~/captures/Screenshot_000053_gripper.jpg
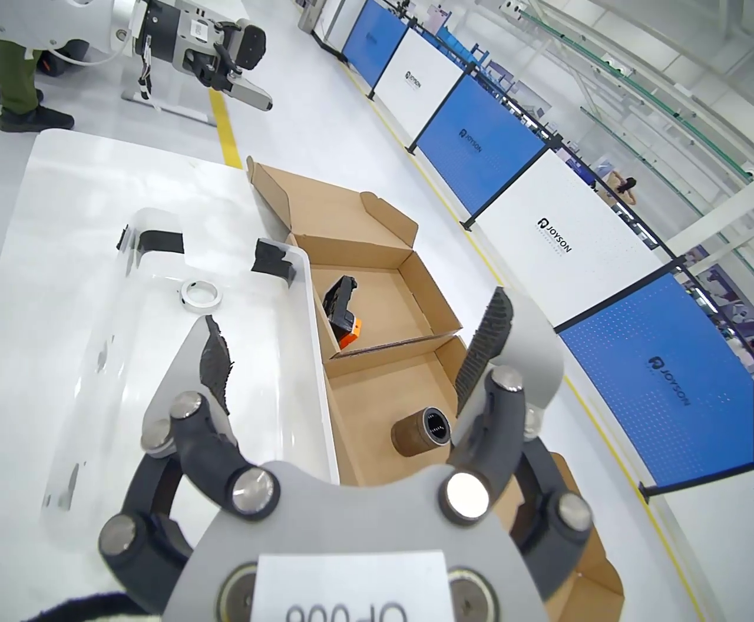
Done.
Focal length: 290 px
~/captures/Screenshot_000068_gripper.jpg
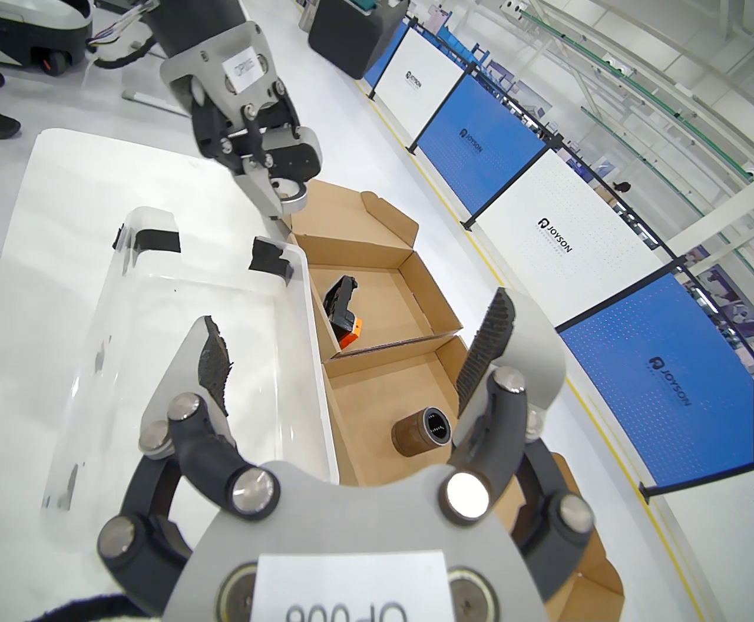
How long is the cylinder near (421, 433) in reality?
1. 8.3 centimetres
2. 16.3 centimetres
1. 8.3 centimetres
